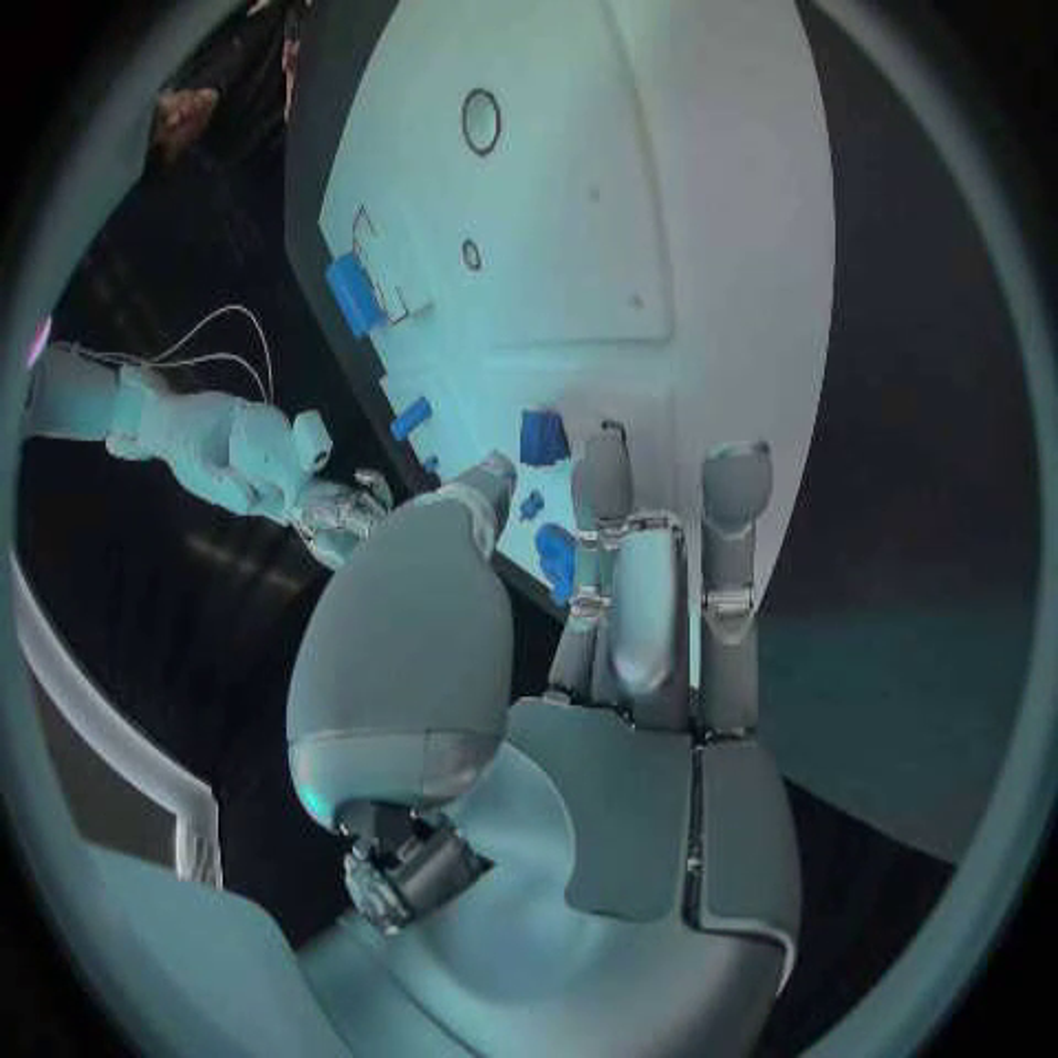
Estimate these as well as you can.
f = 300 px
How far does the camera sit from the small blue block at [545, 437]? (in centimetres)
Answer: The camera is 14.7 cm from the small blue block at [545, 437].
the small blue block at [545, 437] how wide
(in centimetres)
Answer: About 2.4 cm across.
